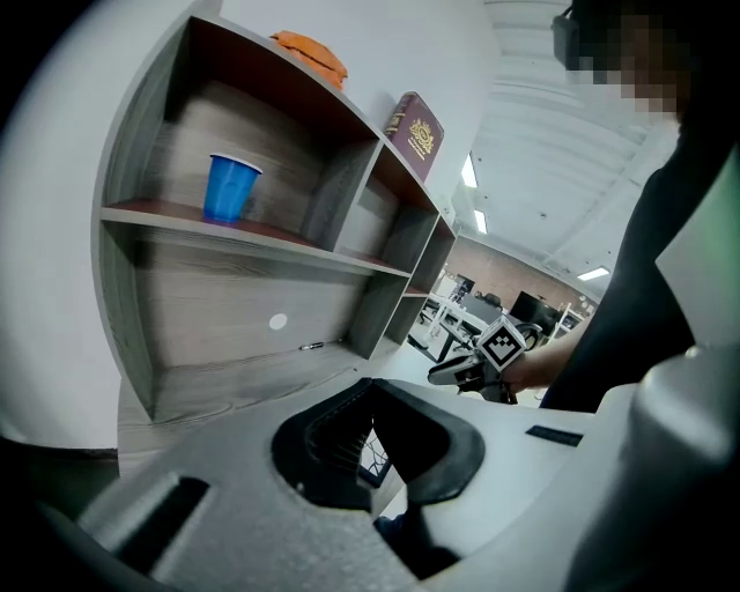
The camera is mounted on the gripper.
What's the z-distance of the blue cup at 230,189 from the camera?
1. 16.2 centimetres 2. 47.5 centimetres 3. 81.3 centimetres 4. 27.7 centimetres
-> 1.
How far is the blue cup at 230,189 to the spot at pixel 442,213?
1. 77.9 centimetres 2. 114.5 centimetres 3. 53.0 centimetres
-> 3.
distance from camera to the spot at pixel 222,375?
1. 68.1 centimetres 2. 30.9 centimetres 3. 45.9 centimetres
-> 2.
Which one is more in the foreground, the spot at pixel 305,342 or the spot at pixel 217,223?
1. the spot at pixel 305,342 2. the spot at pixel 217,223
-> 2.
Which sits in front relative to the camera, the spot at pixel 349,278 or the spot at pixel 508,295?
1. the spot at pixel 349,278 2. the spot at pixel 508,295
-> 1.
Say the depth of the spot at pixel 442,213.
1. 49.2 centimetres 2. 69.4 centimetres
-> 1.
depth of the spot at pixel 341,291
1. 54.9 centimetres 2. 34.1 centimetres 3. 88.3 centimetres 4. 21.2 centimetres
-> 1.
